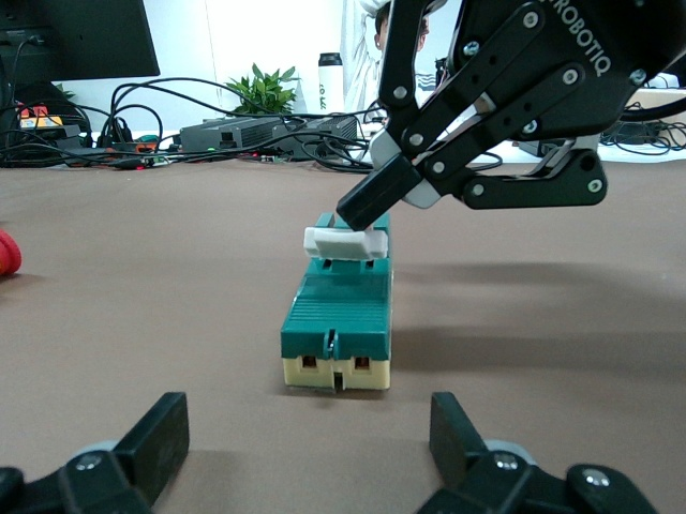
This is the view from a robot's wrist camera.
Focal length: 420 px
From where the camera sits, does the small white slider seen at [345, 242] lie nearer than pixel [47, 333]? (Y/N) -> Y
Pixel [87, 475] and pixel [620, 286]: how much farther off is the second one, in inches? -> About 6 inches
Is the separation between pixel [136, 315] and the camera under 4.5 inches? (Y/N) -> N
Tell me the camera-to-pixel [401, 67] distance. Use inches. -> About 7 inches
